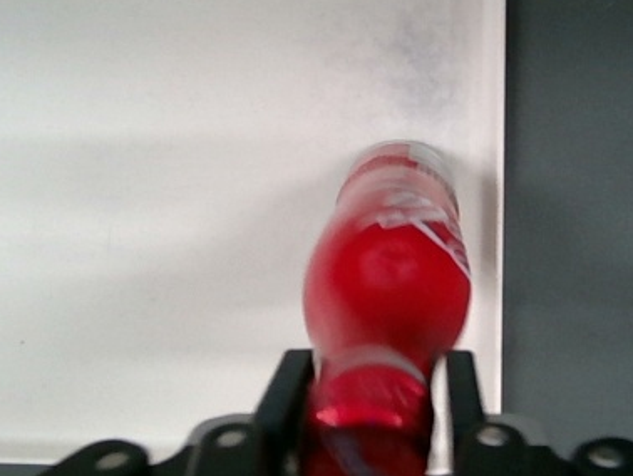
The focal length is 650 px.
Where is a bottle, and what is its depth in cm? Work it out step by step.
Position in the image: (389, 265)
Endpoints: (305, 313), (450, 348)
Span in the image = √((450 - 305)² + (348 - 313)²) = 149 px
Physical span ≈ 4.1 cm
Distance from the camera = focal length · physical span / span in the image = 650 · 4.1 / 149 = 17.9 cm
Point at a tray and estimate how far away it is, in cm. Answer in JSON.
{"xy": [124, 106], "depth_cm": 30.2}
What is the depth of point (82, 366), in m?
0.324
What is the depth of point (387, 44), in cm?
29.2
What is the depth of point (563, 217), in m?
0.302
